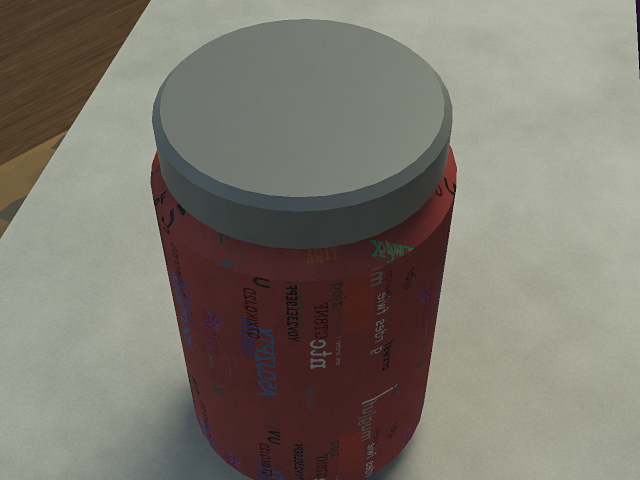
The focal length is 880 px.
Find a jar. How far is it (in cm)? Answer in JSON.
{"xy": [305, 241], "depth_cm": 18.1}
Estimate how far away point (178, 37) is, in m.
0.419
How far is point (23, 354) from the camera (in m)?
0.294
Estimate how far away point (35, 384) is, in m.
0.286
